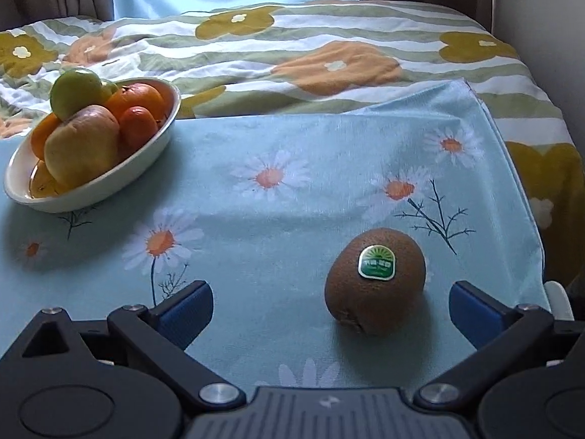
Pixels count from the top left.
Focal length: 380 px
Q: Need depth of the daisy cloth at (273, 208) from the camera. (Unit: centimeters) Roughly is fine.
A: 27 cm.
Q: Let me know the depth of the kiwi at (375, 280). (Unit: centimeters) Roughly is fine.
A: 18 cm.
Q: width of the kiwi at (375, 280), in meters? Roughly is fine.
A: 0.05 m.
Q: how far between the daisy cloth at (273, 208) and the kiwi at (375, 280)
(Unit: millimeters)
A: 112 mm.
